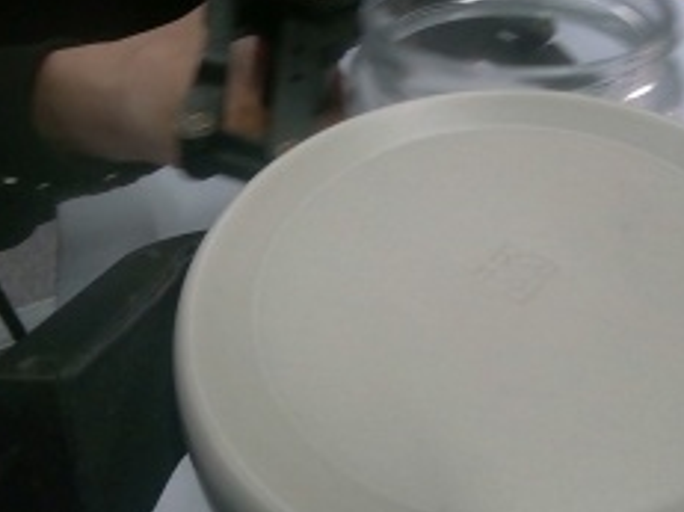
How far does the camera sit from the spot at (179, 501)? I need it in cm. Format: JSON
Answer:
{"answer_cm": 24.9}
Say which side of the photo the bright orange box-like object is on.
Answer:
The box-like object on the left is dark green or black, not bright orange.
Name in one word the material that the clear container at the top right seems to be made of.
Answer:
Glass
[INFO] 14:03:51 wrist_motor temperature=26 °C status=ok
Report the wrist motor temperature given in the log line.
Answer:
26 °C
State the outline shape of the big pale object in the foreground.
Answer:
Round
